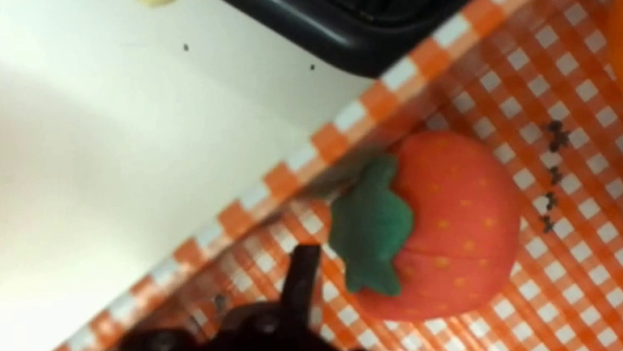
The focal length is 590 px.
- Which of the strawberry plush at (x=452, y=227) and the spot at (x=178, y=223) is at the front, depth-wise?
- The strawberry plush at (x=452, y=227).
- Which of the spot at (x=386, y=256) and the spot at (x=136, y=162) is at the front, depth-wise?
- The spot at (x=386, y=256).
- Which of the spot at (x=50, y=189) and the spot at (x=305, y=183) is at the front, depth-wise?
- The spot at (x=305, y=183).
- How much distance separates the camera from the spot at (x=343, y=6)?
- 18.5 cm.
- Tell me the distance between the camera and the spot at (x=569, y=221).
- 18.7 cm.
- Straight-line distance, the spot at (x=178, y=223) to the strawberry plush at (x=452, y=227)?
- 10.7 cm.
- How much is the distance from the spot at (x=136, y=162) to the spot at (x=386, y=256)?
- 10.5 cm.
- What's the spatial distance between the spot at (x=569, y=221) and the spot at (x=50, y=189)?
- 17.6 cm.
